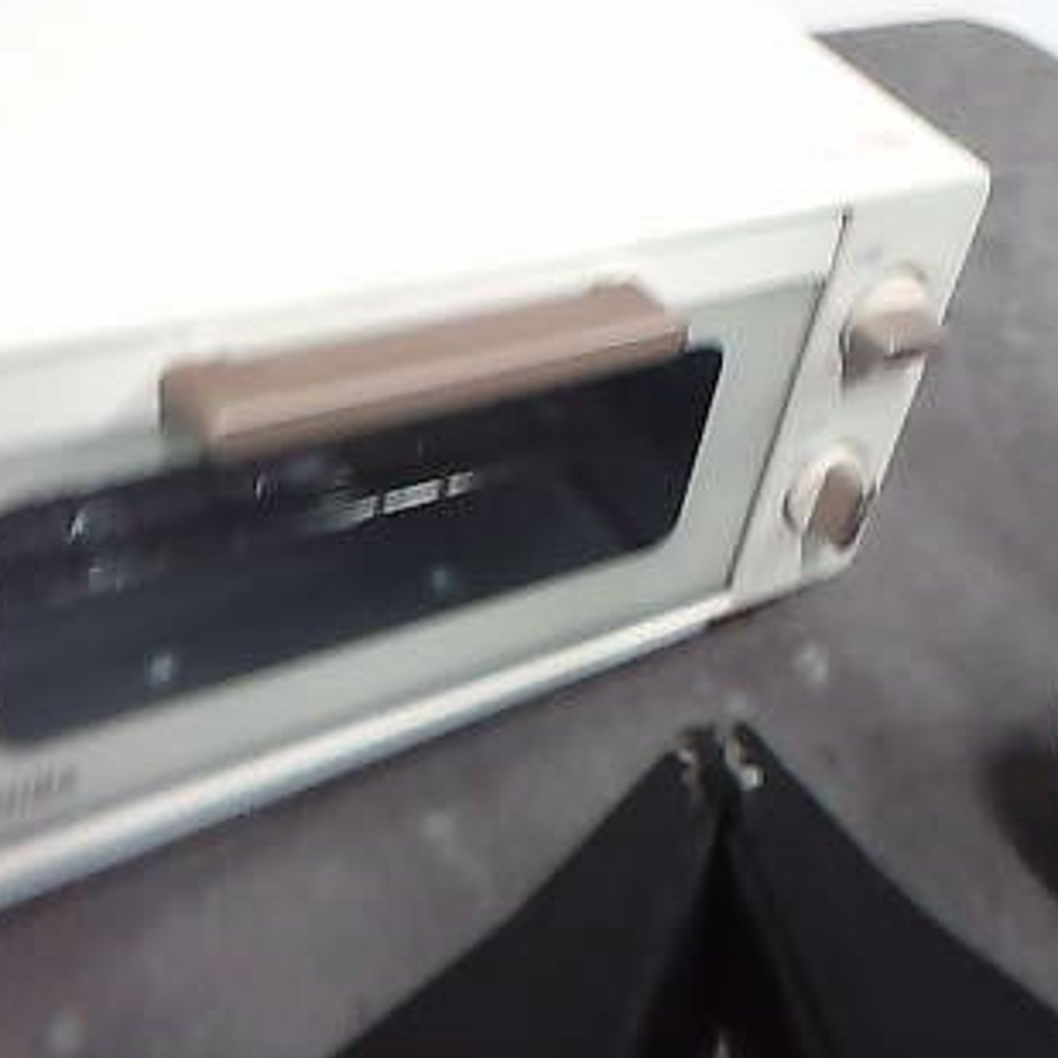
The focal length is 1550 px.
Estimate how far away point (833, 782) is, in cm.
57.1
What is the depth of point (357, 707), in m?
0.49
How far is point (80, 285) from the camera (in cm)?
35.5
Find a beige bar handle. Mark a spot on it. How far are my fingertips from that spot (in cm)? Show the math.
Where the fingertips would meet: pixel (729, 839), depth ≈ 12.3 cm
Beige bar handle: pixel (330, 392), depth ≈ 36.6 cm
Ahead = object depth - fingertip depth = 36.6 - 12.3 = 24.3 cm
Right of the fingertips ≈ -9.2 cm
Down from the fingertips ≈ -4.7 cm
Distance = √(ahead² + right² + down²) = √(24.3² + (-9.2)² + (-4.7)²) = 26.4 cm
